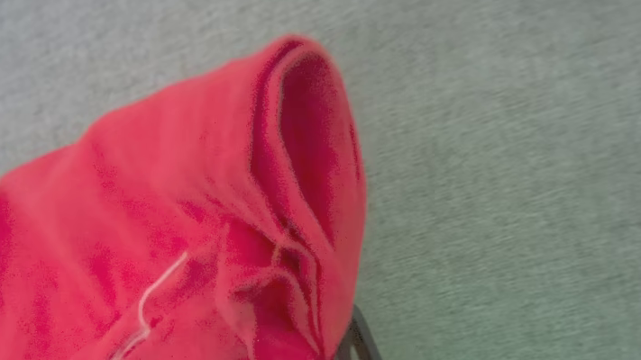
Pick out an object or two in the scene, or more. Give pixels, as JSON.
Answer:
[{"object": "garment", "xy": [176, 292]}]

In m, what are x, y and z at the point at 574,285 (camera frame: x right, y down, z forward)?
(0.073, 0.030, 0.124)

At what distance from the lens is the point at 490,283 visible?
12.9 centimetres

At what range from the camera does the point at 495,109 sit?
135 mm

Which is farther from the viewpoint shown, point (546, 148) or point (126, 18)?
point (126, 18)

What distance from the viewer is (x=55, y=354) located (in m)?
0.14

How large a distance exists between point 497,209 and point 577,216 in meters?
0.02

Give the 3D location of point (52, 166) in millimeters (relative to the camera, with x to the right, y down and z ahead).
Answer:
(-94, -4, 155)

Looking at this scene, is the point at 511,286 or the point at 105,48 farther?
the point at 105,48

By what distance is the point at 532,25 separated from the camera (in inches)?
5.33

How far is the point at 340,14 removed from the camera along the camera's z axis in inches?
5.92

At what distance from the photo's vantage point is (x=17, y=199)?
0.15m

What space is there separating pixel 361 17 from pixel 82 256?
11.8 cm

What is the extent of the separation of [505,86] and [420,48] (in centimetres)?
2.8

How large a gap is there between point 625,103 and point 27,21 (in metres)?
0.21

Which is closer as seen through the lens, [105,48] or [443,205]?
[443,205]

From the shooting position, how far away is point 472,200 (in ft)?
0.44

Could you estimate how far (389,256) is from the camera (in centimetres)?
13.6
